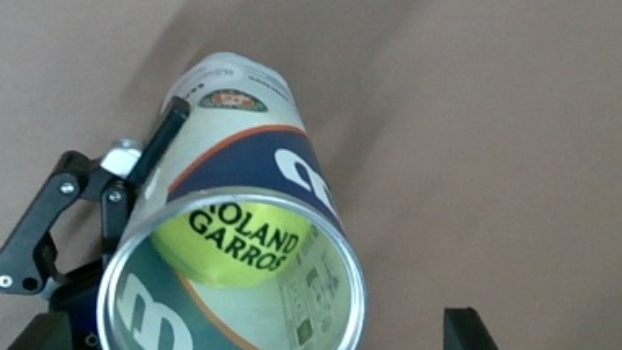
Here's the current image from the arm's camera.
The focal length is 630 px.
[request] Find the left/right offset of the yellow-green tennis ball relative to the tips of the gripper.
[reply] 1.6 centimetres to the left
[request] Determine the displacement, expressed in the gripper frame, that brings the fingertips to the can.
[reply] 1.5 centimetres to the left, 3.3 centimetres down and 6.4 centimetres forward
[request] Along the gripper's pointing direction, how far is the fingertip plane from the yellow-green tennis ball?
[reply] 7.2 centimetres
